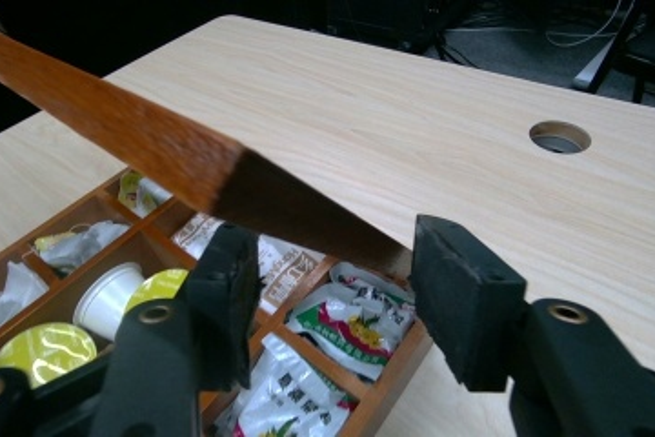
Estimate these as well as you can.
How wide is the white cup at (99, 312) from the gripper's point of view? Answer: Around 2.3 cm
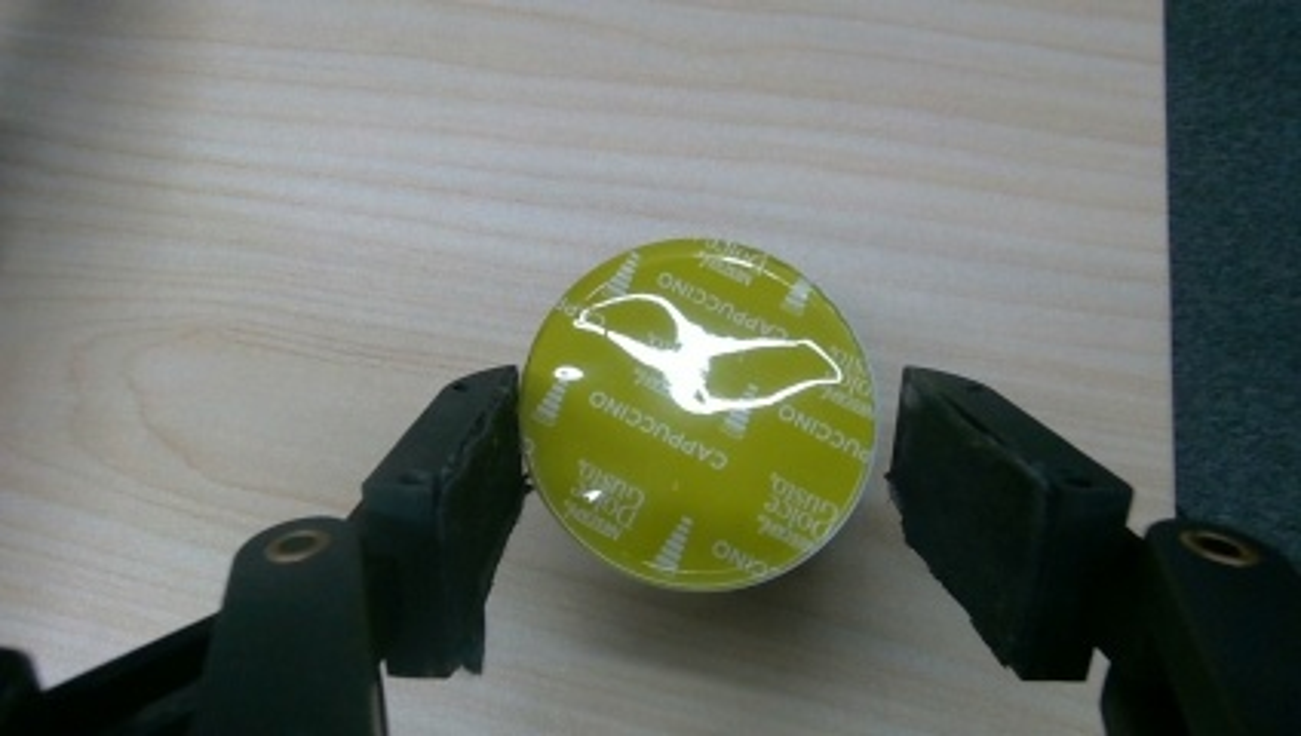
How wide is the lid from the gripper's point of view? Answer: Around 4.4 cm
